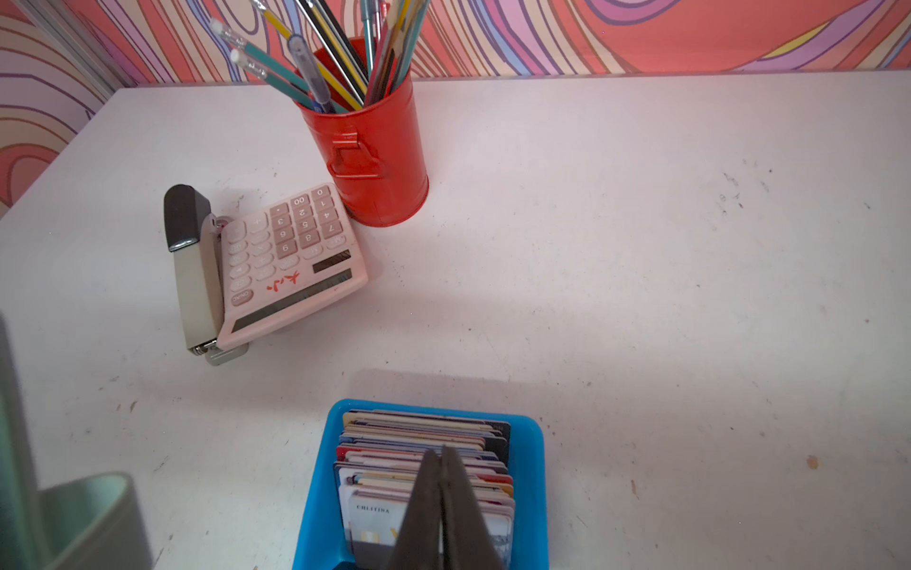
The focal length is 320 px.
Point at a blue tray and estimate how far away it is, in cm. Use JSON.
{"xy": [324, 539], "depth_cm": 18.4}
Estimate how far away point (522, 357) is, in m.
0.244
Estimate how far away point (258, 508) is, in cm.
21.7
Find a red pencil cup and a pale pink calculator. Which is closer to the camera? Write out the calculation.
Red pencil cup: at (368, 143), depth ≈ 23.8 cm
Pale pink calculator: at (292, 260), depth ≈ 27.6 cm
Comparison: 23.8 < 27.6
Closer: red pencil cup
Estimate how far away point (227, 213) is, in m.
0.348
